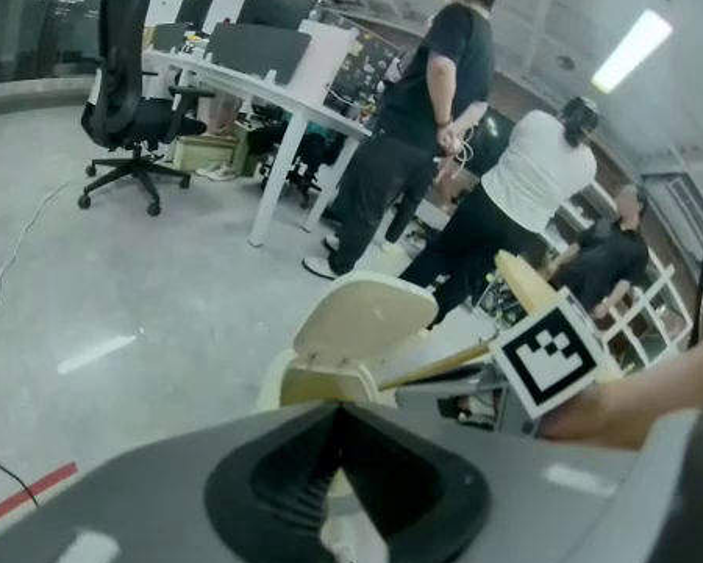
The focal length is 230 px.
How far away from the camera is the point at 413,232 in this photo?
2835 mm

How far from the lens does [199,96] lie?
2.560 feet

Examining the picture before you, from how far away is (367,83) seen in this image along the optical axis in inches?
36.79

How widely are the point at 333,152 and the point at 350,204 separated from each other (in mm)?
864

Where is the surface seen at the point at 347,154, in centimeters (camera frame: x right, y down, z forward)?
(-1.7, -75.5, 129.9)

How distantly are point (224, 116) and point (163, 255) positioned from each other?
47.60 inches

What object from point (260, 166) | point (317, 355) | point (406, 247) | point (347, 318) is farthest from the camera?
point (406, 247)

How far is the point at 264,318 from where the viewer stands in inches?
35.96

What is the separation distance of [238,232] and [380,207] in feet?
2.566

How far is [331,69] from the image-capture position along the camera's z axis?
0.763 m

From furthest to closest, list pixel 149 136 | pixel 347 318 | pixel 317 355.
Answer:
pixel 149 136, pixel 317 355, pixel 347 318

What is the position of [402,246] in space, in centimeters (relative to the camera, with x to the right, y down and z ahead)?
(51.3, -35.5, 234.3)

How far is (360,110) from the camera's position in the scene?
111.8cm

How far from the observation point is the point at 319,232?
1692 mm

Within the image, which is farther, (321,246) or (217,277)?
(321,246)

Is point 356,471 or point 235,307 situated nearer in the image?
point 356,471

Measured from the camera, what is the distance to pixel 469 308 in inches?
83.36

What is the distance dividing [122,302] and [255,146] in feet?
4.656

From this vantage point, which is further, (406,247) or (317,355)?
(406,247)

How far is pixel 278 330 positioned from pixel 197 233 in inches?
26.28

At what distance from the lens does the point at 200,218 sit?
1.134 meters

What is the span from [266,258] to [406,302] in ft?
3.347

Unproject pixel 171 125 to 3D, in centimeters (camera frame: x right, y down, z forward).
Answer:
(-81.2, -72.1, 78.8)
